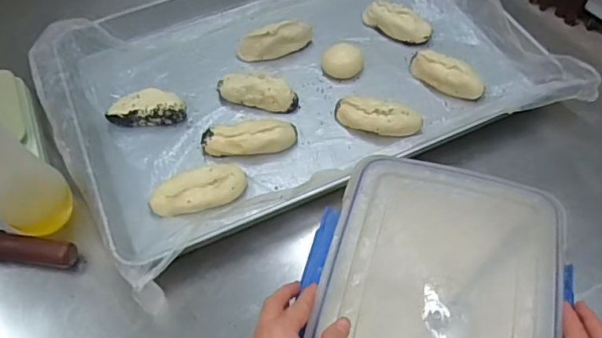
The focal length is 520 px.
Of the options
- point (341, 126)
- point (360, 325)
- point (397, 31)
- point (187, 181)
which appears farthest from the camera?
point (397, 31)

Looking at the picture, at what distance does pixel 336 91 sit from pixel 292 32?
0.107 metres

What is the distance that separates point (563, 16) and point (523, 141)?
1.851 m

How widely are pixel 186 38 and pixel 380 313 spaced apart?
1.789 feet

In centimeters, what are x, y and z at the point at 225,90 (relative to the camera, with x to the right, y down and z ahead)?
(-10.3, -10.7, 72.0)

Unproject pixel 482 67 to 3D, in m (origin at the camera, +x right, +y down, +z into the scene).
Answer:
(0.263, -0.147, 0.757)

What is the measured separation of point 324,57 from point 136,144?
0.947ft

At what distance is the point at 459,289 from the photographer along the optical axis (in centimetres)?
46.8

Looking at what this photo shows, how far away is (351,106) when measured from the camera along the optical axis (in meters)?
0.690

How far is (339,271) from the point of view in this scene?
475mm

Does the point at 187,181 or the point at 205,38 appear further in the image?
the point at 205,38

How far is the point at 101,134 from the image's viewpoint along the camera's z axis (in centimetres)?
69.2

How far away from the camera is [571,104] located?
72.9 cm

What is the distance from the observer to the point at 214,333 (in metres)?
0.556

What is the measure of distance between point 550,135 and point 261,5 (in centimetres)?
47.6

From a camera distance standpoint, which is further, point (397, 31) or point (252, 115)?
point (397, 31)

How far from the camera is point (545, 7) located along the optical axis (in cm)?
230.1

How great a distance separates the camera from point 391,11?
786mm

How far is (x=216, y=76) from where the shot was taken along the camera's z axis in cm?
76.6

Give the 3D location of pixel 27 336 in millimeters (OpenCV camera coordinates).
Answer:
(-293, 180, 562)

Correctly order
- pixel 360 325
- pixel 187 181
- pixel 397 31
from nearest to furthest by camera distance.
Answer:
1. pixel 360 325
2. pixel 187 181
3. pixel 397 31

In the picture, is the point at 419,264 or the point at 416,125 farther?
the point at 416,125

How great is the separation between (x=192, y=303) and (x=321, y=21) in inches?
19.17
